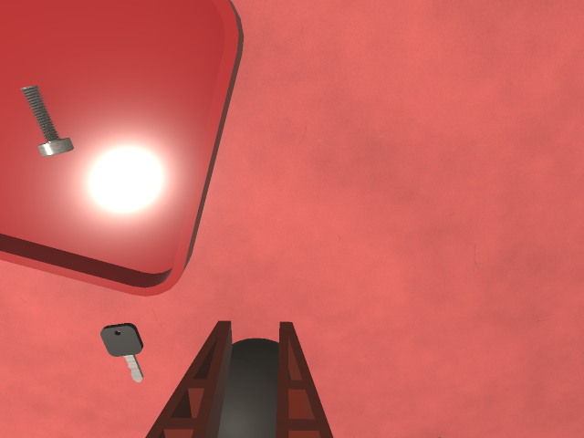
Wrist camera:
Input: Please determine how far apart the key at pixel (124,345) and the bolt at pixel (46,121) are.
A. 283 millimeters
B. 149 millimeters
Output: B
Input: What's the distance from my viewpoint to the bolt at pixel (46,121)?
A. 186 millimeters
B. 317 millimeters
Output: A
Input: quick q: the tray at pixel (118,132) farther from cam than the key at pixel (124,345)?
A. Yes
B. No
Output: B
